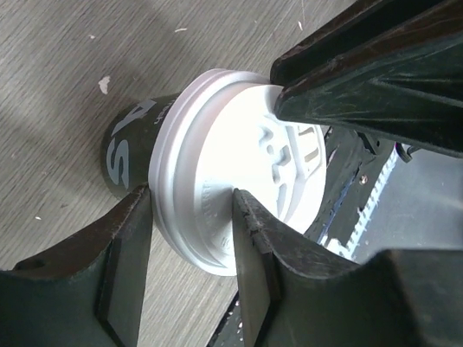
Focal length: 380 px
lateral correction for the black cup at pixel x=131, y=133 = 3 cm to the left
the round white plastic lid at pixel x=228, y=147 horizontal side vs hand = right
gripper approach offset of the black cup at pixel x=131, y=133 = 4 cm
